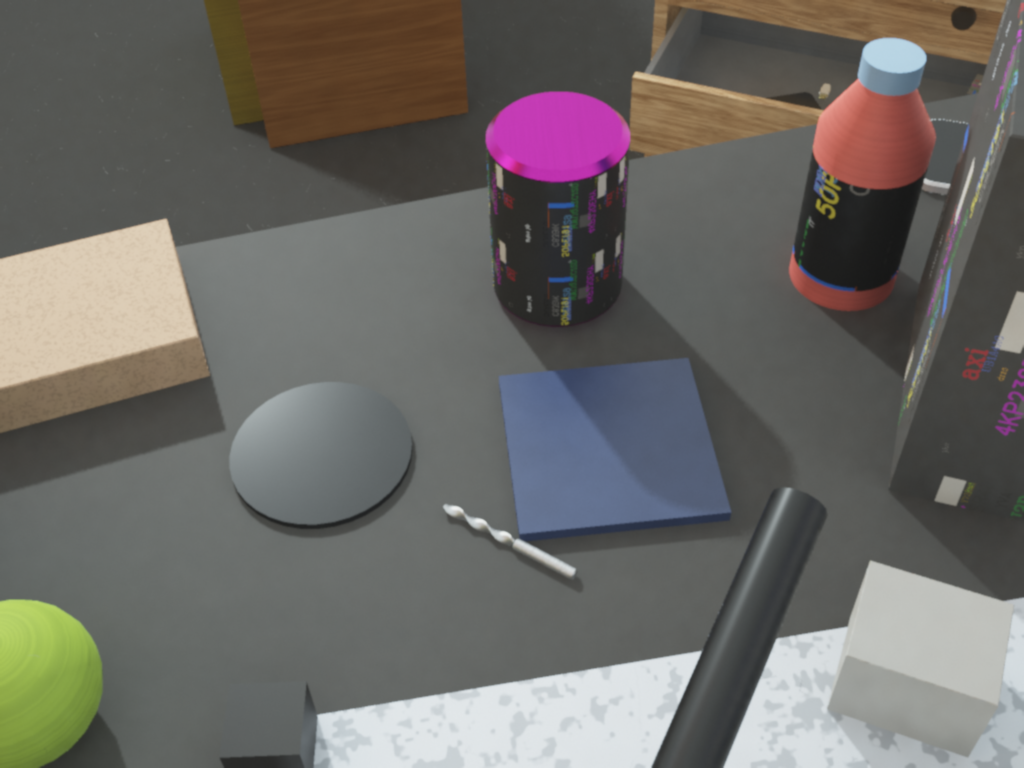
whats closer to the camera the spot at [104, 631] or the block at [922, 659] The block at [922, 659]
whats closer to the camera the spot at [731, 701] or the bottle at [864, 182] The spot at [731, 701]
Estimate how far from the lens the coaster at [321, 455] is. 61.2 cm
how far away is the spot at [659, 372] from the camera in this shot 64.0 cm
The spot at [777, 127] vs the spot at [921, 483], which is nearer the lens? The spot at [921, 483]
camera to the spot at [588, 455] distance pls 60.4 cm
